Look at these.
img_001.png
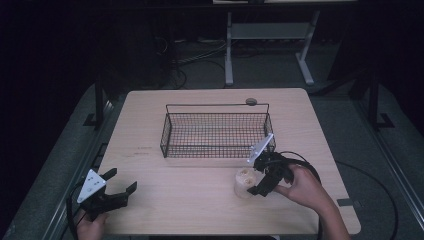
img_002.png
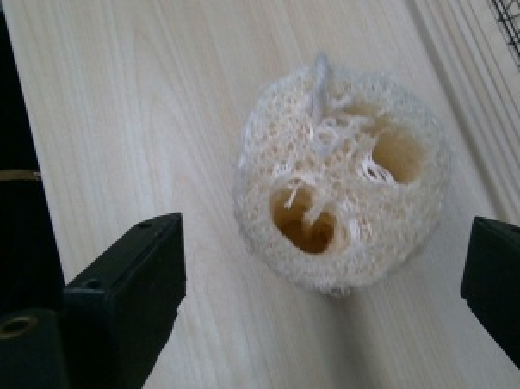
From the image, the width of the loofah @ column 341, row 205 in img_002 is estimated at 6 cm.
